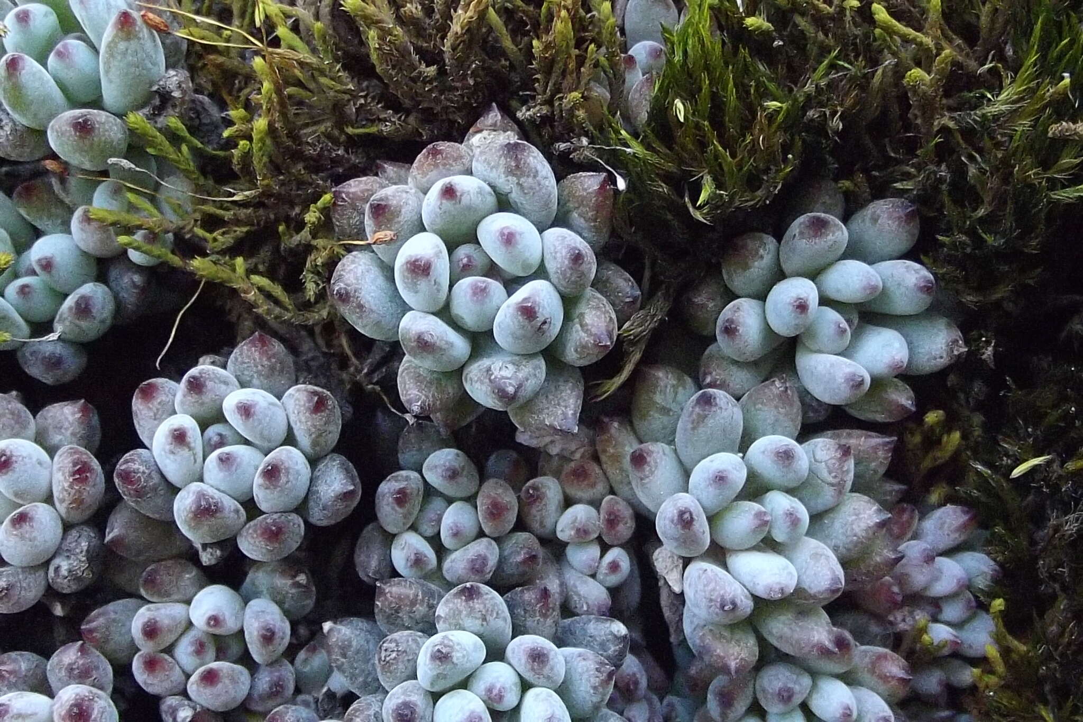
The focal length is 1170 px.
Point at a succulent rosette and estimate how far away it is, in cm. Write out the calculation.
Location: (482, 276)
Opposite edges: (391, 166), (576, 426)
Span in the image = √((576 - 391)² + (426 - 166)²) = 319 px
Actual span ≈ 2.1 cm
Depth = focal length × actual span / span in the image = 1170 × 2.1 / 319 = 7.7 cm
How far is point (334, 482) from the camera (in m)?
0.080
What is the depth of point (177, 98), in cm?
8.4
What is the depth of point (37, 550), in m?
0.077
